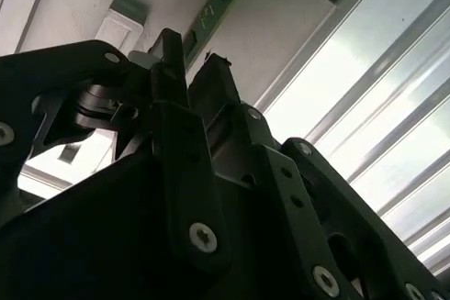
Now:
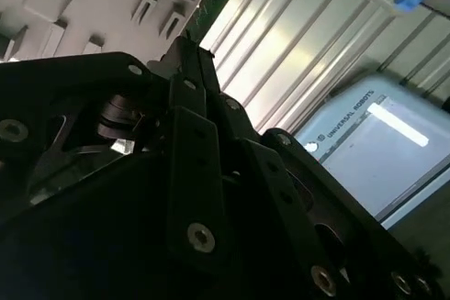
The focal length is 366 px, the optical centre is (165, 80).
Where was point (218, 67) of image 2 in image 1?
[412, 76]
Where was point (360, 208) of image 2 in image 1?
on the gripper
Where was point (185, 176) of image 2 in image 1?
on the gripper
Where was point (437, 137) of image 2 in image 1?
out of view
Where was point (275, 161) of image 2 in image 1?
on the gripper
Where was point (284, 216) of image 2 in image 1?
on the gripper
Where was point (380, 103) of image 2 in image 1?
out of view
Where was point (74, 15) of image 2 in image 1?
out of view
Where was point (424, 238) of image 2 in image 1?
out of view
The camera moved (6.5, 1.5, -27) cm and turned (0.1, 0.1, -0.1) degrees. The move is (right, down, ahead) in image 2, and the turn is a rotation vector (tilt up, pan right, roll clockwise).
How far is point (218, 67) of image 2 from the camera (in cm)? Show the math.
Match in image 1: (412, 76)
Lens distortion: small
Corrected for the turn = (412, 76) rotated by (-0.1, -0.1, 0.1) degrees = (411, 77)
Shift in x = 411 - 218 = 193 px
Pixels from centre = 411 - 165 = 246 px
Depth = (focal length · move right - pixels from centre · move ahead) / shift = (366 · 6.5 - 246 · (-27)) / 193 = (2379 - (-6642)) / 193 = 9021 / 193 = 46.7 cm
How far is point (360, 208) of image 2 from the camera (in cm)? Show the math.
Match in image 1: it moves with the camera, so can't triangulate
Depth by eye ≈ 10.3 cm
